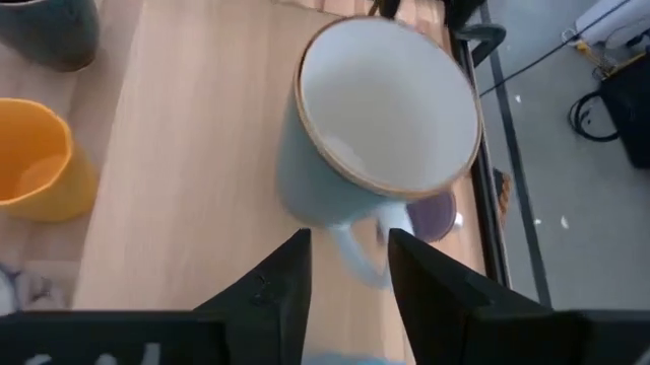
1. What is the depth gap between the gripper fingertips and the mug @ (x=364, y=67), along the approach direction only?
about 9.3 centimeters
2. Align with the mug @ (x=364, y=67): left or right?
right
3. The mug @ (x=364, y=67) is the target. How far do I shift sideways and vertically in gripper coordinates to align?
1.1 centimeters to the right / 5.2 centimeters up
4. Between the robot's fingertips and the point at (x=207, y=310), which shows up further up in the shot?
the robot's fingertips
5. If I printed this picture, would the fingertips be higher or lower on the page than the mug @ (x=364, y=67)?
lower
